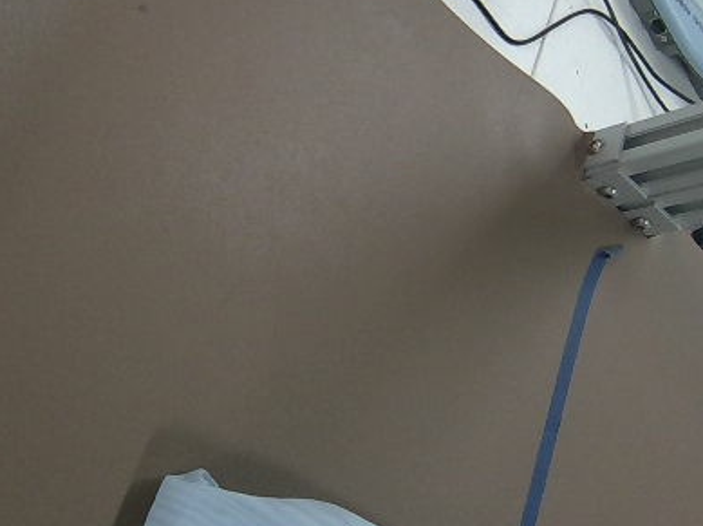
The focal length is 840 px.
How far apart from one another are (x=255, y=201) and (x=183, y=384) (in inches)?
3.22

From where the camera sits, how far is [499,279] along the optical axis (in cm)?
42.9

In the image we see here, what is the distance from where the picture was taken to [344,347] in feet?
1.186

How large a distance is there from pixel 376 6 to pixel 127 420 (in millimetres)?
230

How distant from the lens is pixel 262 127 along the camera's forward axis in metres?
0.353

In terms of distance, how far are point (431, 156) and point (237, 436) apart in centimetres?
17.0

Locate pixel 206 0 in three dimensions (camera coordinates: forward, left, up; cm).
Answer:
(34.5, 6.0, 11.0)

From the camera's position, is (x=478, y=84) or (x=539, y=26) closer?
(x=478, y=84)

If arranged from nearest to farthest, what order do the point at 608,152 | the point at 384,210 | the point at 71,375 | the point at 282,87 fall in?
the point at 71,375 → the point at 282,87 → the point at 384,210 → the point at 608,152

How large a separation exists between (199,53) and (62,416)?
0.155 m

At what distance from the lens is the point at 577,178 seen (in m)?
0.478

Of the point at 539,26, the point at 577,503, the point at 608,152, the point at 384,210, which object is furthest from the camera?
the point at 539,26

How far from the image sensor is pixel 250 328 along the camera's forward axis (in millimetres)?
334

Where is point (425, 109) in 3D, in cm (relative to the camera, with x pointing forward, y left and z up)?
(41.6, -3.6, 7.5)

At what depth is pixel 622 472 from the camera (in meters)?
0.466

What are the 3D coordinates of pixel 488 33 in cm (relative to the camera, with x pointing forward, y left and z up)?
(61.9, -9.9, 16.7)

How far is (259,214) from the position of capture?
345 mm

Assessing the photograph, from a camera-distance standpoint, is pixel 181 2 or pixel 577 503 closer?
pixel 181 2

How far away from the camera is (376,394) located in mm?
369

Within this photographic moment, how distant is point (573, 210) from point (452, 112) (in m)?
0.095

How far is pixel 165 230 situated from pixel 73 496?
10.1 cm

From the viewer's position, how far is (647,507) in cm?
47.4

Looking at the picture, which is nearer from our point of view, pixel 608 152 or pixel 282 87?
pixel 282 87
